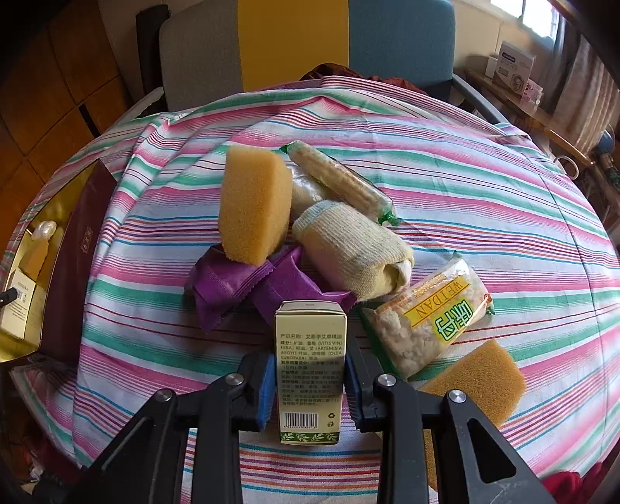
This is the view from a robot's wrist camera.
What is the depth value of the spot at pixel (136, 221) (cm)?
roughly 19.8 cm

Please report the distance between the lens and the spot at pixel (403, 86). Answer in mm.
roughly 434 mm

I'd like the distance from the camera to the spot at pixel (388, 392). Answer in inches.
roughly 2.8 in

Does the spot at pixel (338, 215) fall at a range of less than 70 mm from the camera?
no

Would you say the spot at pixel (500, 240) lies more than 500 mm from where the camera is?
no

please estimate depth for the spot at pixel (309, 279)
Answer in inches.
roughly 5.3 in

